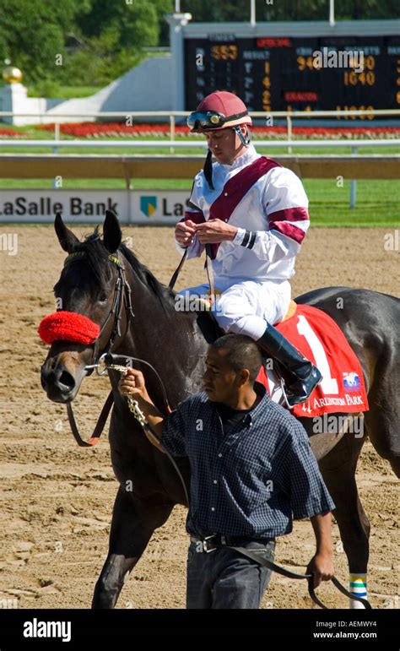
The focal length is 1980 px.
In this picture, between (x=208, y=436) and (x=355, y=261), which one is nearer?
(x=208, y=436)

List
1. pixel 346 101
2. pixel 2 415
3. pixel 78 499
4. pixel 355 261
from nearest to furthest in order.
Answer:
pixel 78 499
pixel 2 415
pixel 355 261
pixel 346 101

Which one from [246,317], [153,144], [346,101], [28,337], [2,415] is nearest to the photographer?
[246,317]

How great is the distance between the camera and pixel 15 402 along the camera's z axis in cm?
1633

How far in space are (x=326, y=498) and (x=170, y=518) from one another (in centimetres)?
572

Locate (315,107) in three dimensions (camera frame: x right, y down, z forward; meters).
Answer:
(2.76, -5.21, 47.41)

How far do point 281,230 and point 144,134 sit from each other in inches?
1910

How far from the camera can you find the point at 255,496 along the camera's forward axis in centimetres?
671

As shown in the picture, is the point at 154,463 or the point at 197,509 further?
the point at 154,463

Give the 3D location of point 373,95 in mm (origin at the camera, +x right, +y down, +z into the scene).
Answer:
(4049, -5360, 46250)

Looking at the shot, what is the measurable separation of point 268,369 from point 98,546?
3.04m

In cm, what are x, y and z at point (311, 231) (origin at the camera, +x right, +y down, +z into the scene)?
(163, -137, 2887)

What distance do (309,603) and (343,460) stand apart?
0.77 m

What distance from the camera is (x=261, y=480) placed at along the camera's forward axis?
6.77m

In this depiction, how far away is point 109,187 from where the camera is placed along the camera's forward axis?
1501 inches

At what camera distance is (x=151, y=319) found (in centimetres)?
864

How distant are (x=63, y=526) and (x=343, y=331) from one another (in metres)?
2.58

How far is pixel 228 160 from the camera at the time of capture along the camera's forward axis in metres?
8.96

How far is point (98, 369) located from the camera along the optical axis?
7922 mm

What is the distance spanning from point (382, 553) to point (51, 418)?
5013mm

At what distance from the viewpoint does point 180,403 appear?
787 centimetres

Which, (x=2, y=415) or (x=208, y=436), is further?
(x=2, y=415)

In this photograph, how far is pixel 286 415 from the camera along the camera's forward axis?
6.96m
